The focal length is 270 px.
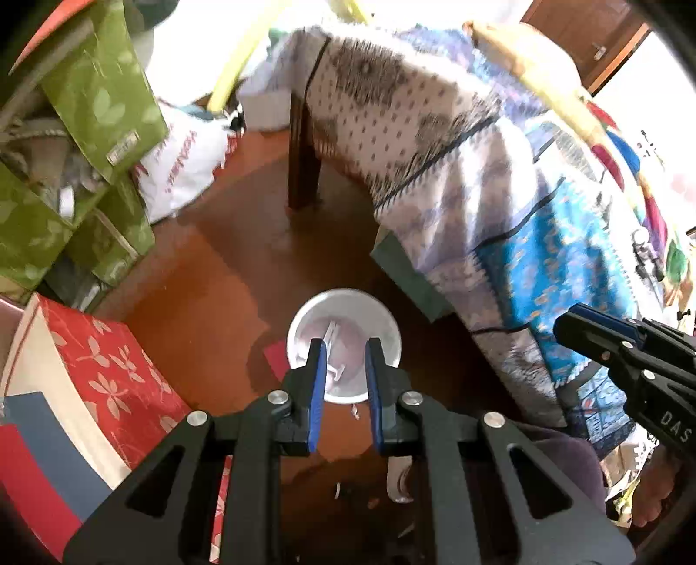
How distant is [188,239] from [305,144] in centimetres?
40.4

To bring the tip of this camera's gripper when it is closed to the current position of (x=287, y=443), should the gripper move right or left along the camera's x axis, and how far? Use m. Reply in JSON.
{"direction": "left", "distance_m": 0.017}

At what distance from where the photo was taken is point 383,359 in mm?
101

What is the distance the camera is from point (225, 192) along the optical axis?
2.179 ft

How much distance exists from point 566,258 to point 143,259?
87.0 cm

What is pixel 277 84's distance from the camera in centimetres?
30.9

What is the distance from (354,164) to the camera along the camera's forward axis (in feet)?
1.084

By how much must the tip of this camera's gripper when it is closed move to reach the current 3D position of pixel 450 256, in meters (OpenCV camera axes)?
(0.121, -0.063, 0.171)

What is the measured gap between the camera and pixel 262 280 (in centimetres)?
61.7

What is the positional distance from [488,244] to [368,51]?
26.2 centimetres

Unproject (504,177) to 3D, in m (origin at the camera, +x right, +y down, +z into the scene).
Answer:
(0.160, -0.106, 0.225)

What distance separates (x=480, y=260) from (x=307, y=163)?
391mm

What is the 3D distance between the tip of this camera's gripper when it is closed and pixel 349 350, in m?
0.467

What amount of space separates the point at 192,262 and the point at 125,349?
0.279m

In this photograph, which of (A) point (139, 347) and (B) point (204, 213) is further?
(B) point (204, 213)

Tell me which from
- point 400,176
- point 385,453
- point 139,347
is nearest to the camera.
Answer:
point 385,453

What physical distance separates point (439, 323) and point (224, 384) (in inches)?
21.72

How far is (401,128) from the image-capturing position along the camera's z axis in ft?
0.857

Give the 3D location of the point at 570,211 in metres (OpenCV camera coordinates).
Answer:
(0.277, -0.087, 0.240)

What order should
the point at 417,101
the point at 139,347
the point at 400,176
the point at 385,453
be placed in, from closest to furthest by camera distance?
the point at 385,453 < the point at 417,101 < the point at 400,176 < the point at 139,347

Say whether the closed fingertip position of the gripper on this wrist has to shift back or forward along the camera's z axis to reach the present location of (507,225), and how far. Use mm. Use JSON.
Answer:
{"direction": "forward", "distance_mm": 114}

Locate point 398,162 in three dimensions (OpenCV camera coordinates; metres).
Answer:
(0.057, -0.135, 0.281)

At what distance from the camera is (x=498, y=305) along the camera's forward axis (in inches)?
11.59

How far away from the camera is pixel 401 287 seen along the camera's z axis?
0.656 meters

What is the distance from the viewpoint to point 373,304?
44.7cm

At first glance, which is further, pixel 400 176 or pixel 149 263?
pixel 149 263

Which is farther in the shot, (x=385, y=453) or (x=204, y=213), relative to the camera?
(x=204, y=213)
